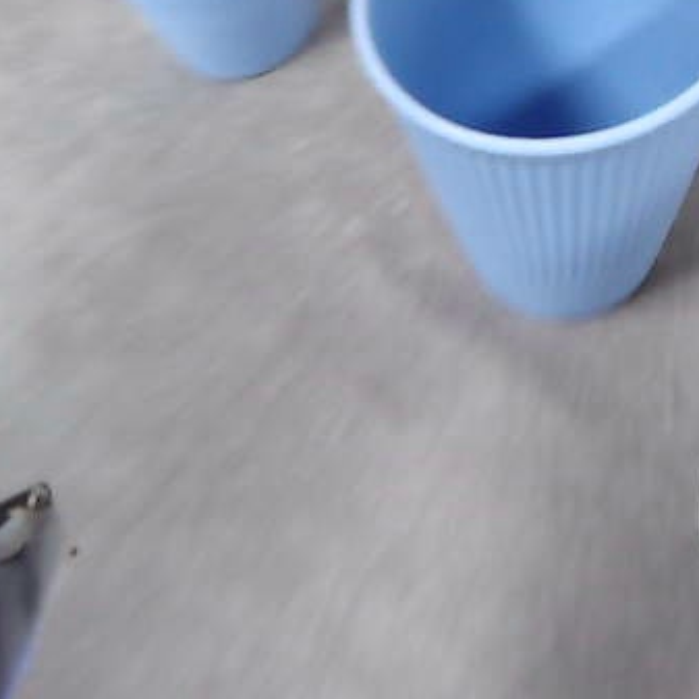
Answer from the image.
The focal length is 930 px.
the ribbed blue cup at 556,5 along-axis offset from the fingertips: 0.138 m
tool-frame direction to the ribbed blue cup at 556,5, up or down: Up
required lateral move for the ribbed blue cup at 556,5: Right
